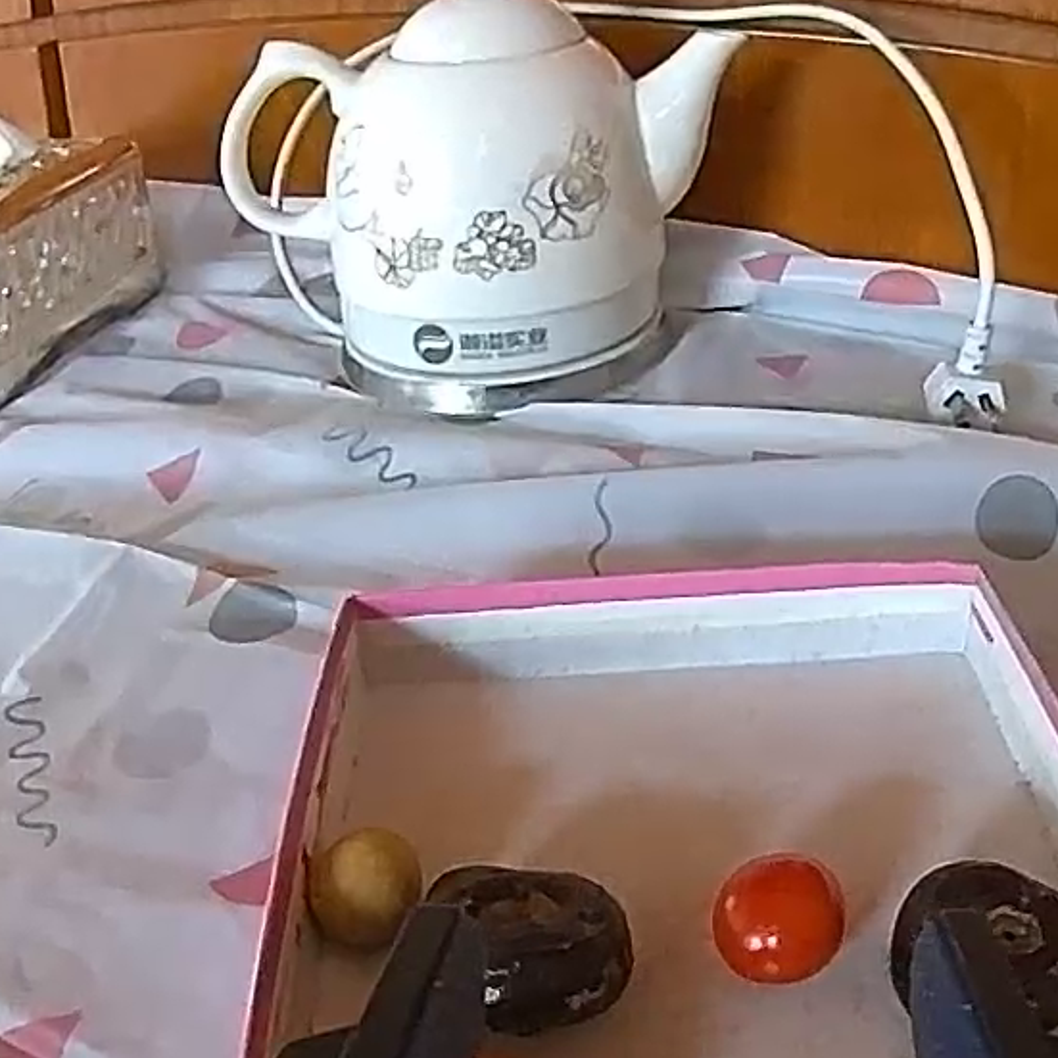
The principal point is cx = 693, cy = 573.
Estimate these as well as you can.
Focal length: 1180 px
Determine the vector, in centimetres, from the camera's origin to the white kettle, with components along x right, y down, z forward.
-7.4, -17.7, 43.5

